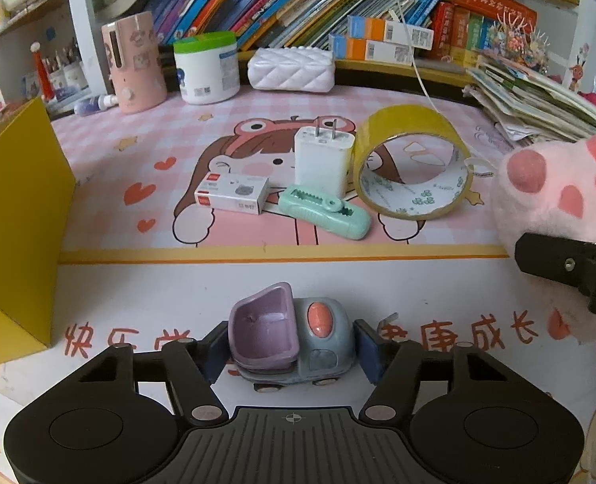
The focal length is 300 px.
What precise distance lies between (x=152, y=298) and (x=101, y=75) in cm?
49.5

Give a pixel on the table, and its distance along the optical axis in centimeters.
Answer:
(373,286), 18.5 centimeters

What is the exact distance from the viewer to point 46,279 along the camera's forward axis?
0.547 ft

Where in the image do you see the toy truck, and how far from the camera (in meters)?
[289, 338], 0.112 meters

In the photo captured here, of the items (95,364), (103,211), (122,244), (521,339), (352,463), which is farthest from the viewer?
(103,211)

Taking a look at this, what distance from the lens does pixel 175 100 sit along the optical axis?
1.340ft

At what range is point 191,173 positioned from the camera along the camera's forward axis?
0.876ft

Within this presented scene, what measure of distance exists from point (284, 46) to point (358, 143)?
382 millimetres

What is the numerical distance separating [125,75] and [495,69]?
1.803 ft

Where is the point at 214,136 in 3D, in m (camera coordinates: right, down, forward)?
(-0.096, -0.122, 0.315)

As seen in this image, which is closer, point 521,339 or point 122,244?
point 521,339

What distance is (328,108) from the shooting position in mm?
367

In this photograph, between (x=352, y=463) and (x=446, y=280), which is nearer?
(x=352, y=463)

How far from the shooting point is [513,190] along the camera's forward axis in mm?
104

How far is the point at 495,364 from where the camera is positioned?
0.072 metres

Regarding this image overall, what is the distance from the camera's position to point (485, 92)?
0.336 metres

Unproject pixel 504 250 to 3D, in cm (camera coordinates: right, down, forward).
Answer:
(17.5, 0.5, 20.7)

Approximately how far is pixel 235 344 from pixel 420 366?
7.3cm

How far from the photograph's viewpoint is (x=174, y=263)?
0.642 ft
